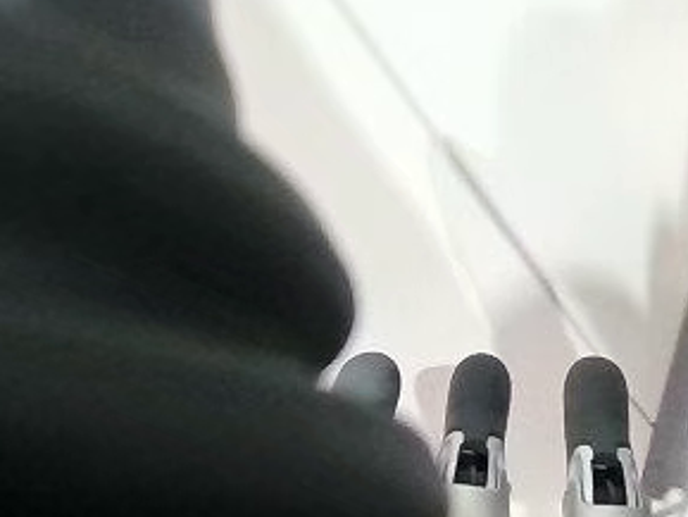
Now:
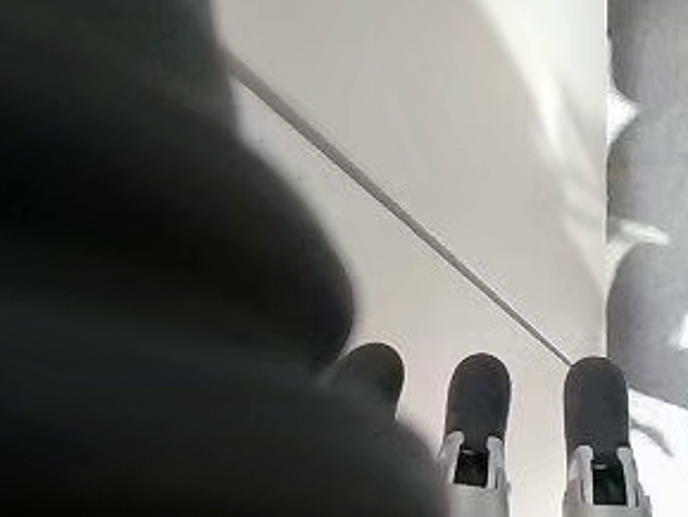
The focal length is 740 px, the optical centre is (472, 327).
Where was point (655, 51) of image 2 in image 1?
out of view
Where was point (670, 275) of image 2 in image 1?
out of view
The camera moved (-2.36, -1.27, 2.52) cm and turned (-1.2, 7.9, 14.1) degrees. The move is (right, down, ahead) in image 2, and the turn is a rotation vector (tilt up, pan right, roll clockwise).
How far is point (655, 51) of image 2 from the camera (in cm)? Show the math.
Match in image 1: out of view, so can't triangulate
Depth by eye ≈ 62.7 cm
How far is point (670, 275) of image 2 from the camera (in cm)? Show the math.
Match in image 1: out of view, so can't triangulate
Depth by eye ≈ 57.3 cm
